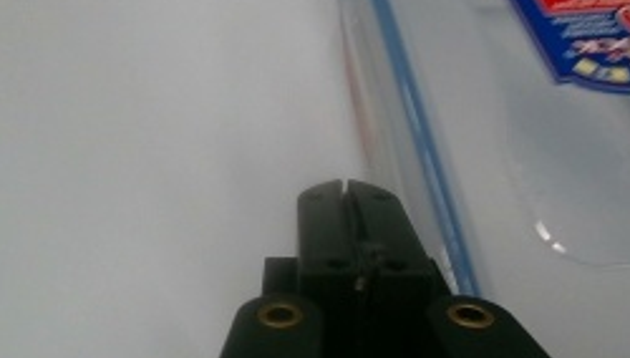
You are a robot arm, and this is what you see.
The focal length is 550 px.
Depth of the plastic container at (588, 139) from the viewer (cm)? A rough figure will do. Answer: 14 cm
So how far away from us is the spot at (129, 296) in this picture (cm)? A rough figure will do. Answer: 17 cm
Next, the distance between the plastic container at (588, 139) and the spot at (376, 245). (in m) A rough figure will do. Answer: 0.09 m
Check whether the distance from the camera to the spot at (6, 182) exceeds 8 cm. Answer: yes
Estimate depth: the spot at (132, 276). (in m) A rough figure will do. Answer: 0.18 m
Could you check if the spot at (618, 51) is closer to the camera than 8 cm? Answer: no
